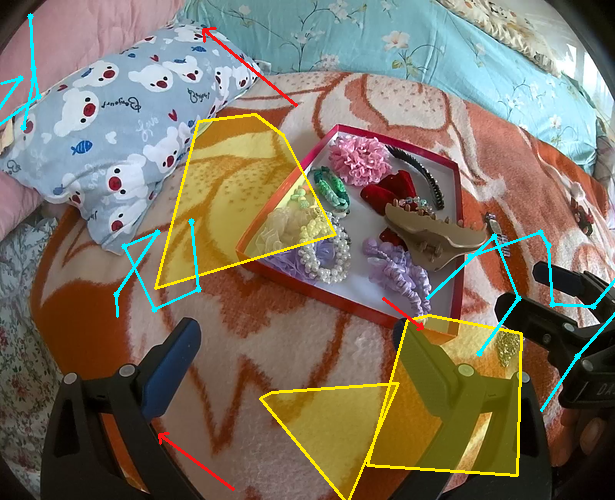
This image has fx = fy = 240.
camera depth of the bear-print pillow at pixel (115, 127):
0.209 metres.
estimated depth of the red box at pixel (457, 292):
0.183 metres.
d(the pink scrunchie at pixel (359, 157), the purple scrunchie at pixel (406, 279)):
0.175 metres.
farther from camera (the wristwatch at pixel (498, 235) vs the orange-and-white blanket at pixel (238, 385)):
The wristwatch.
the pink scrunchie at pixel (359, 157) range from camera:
0.284 metres.
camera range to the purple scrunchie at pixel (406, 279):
0.190 metres.
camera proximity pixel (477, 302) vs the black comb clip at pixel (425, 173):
Pixel (477, 302).
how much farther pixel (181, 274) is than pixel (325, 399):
0.079 metres.
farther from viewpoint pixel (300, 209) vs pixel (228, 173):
Pixel (228, 173).
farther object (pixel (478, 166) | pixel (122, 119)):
Pixel (478, 166).
